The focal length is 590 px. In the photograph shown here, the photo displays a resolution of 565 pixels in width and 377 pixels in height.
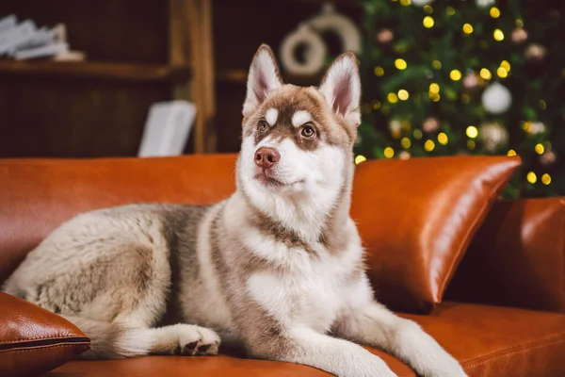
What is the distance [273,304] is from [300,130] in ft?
1.62

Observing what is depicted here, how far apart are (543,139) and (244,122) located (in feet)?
8.13

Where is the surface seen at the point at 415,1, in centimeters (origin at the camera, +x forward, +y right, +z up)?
(381, 86, 121)

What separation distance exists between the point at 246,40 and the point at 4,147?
6.18ft

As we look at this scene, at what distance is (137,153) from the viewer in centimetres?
398

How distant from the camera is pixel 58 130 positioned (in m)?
3.73

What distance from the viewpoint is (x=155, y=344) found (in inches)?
61.9

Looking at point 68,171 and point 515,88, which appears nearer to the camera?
point 68,171

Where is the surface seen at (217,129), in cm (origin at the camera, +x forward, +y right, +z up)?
(434, -47, 43)

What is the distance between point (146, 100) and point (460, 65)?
6.85ft

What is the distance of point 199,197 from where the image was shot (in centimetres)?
228

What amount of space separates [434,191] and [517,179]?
1.84 meters

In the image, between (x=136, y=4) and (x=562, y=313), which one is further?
(x=136, y=4)

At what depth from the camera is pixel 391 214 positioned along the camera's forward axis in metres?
2.05

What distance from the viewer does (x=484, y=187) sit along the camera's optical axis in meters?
2.05

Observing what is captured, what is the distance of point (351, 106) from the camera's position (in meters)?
1.83

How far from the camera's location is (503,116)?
372 cm

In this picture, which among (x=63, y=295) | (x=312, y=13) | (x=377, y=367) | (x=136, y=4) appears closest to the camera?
(x=377, y=367)

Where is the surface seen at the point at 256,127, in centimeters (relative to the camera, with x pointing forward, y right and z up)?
(176, -8, 18)

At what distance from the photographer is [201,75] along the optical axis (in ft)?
12.4

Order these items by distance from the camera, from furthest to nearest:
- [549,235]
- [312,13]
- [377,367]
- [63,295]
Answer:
[312,13]
[549,235]
[63,295]
[377,367]

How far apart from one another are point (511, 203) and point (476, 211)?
0.25m

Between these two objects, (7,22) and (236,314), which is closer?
(236,314)
